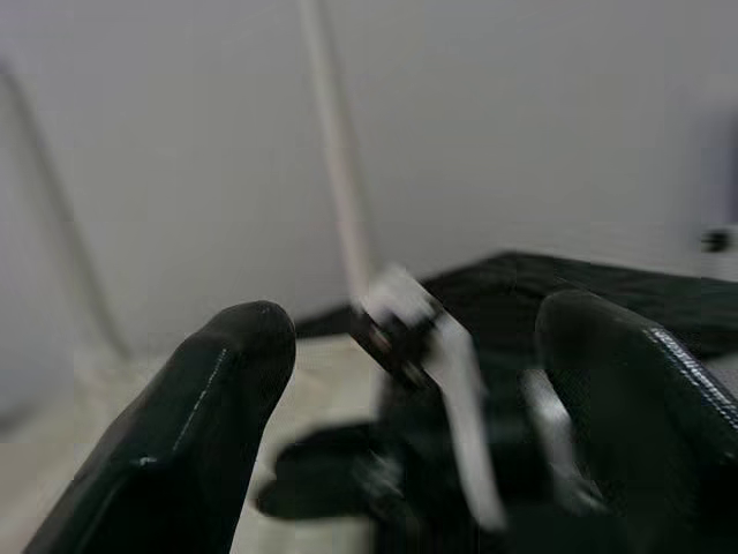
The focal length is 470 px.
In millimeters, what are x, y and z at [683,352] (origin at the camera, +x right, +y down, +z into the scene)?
(46, 11, 69)

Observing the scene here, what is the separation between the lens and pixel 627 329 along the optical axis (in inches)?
2.98

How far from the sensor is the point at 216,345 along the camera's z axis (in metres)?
0.071

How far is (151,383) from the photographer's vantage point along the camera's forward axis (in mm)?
66

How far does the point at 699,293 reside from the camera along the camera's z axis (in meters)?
0.639

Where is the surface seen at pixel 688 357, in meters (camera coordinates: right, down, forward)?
(0.046, 0.012, 0.068)

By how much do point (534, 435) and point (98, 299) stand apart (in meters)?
0.588

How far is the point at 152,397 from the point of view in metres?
0.062

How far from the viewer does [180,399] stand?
6.1 centimetres

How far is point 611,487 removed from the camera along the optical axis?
2.93 inches

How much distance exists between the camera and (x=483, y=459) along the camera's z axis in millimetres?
172

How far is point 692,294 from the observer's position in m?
0.639

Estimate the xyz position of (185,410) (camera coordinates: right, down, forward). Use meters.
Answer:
(-0.024, 0.017, 0.060)
